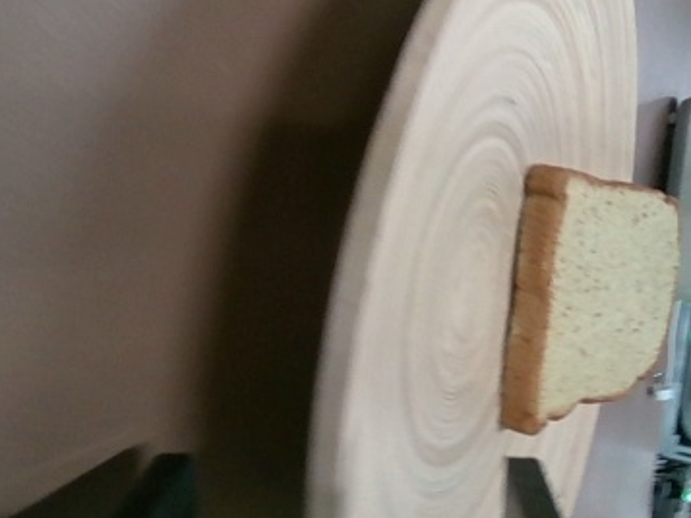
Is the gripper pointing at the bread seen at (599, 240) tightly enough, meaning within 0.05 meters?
nope
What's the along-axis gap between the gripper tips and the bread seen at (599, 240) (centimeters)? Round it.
approx. 17 centimeters
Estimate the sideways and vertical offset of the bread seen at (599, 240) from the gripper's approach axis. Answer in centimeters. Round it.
right: 10 centimeters, then up: 3 centimeters
